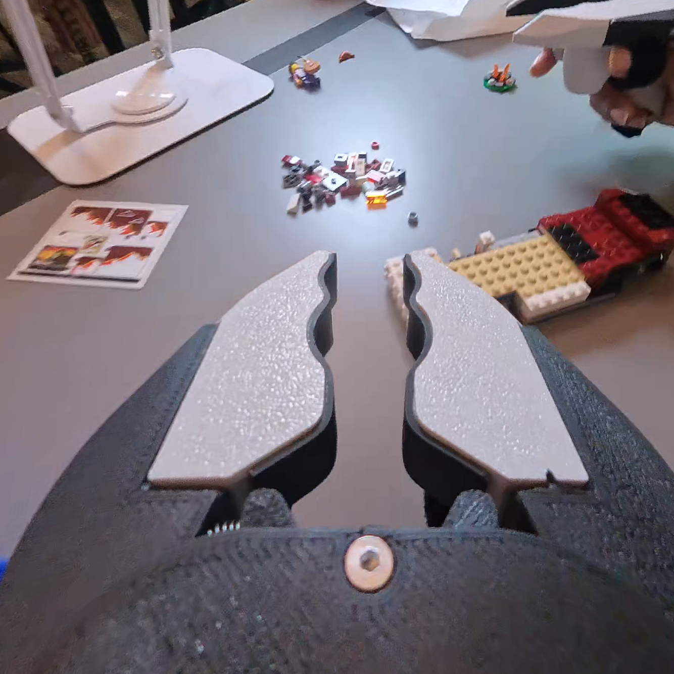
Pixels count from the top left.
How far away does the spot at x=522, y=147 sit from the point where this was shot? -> Approximately 0.328 metres.
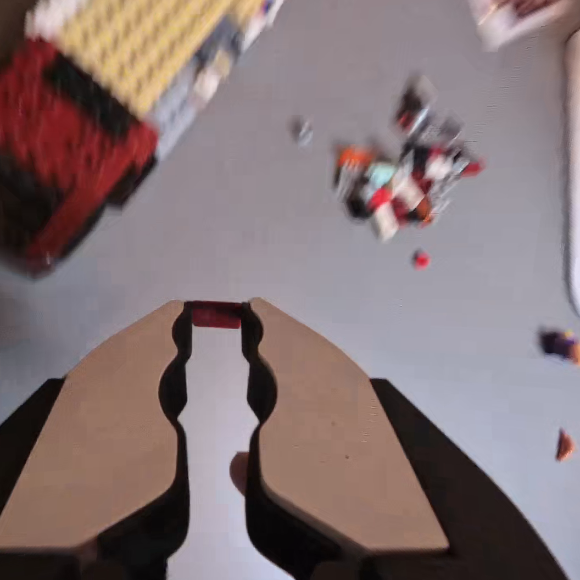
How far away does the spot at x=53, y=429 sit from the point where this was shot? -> Approximately 0.074 metres.
